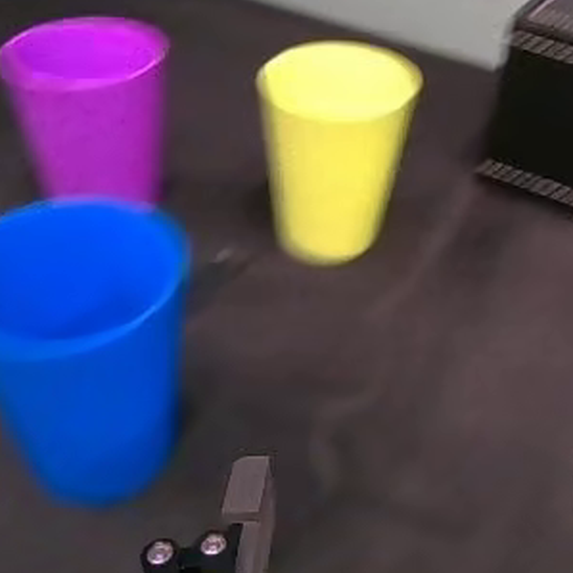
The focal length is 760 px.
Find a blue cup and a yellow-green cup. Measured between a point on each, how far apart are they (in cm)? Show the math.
Blue cup: at (60, 297), depth: about 24.3 cm
Yellow-green cup: at (338, 98), depth: about 34.7 cm
Difference in the image plane: about 11.9 cm
Depth difference = 34.7 - 24.3 = 10.4 cm
Distance = sqrt(difference in the image plane^2 + depth difference^2) = sqrt(11.9^2 + 10.4^2) = 15.8 cm
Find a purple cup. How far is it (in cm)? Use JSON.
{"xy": [56, 64], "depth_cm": 33.6}
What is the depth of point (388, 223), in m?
0.376
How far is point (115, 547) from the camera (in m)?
0.229
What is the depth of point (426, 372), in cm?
29.9
